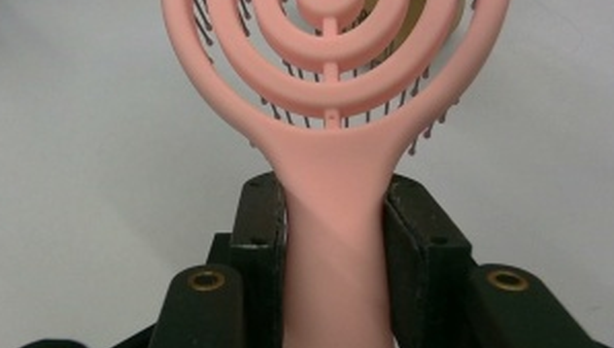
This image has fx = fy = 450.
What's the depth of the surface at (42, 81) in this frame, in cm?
27.5 centimetres or so.
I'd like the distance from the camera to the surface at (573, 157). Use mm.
It's roughly 237 millimetres from the lens.
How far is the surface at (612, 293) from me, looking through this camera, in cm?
About 19.9 centimetres from the camera.
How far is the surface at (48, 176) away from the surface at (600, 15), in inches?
Straight line: 13.8 inches.
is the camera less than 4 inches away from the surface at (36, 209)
No.
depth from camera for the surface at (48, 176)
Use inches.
It's roughly 9.3 inches from the lens.
